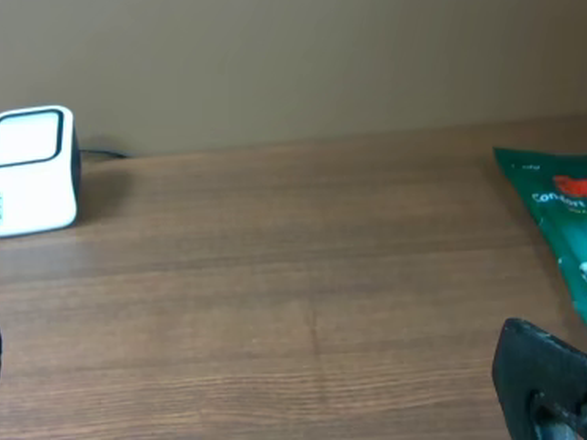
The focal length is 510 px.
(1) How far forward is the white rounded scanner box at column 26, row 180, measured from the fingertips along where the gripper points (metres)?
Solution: 0.35 metres.
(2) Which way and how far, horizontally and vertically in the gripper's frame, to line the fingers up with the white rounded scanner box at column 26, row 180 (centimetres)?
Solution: 21 centimetres left; 15 centimetres down.
